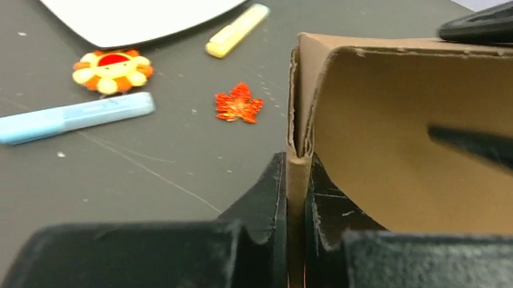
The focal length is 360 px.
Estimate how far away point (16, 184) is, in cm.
26.2
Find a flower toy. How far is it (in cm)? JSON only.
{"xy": [107, 73], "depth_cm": 32.9}
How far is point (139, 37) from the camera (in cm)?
37.6
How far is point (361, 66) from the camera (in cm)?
14.4
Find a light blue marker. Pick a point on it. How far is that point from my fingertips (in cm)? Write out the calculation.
Where the fingertips would meet: at (298, 160), depth ≈ 14.9 cm
Light blue marker: at (31, 126), depth ≈ 28.1 cm
Forward = object depth - fingertip depth = 28.1 - 14.9 = 13.2 cm
Right of the fingertips ≈ -21.3 cm
Down from the fingertips ≈ -0.9 cm
Total distance = √(forward² + right² + down²) = √(13.2² + (-21.3)² + (-0.9)²) = 25.1 cm
